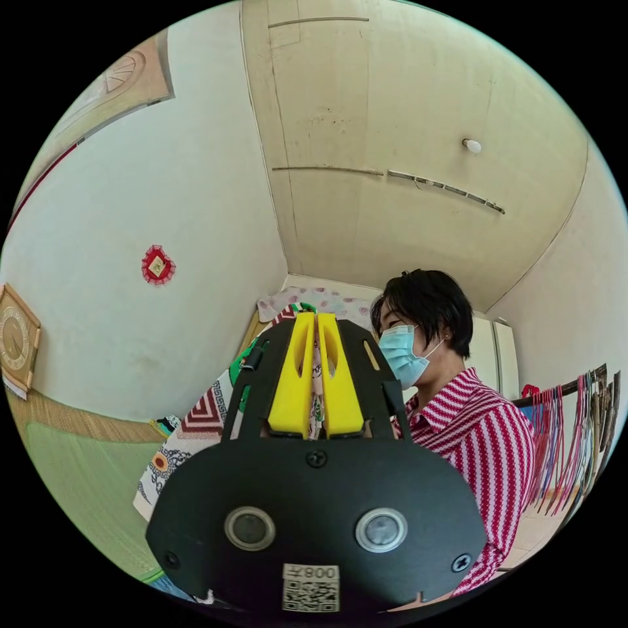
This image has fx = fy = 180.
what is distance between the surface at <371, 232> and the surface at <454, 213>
1.05 meters.
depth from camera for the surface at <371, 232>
2.14 meters.
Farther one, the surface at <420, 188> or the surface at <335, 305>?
The surface at <335, 305>.
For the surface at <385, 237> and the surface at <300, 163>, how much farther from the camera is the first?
0.60 meters.
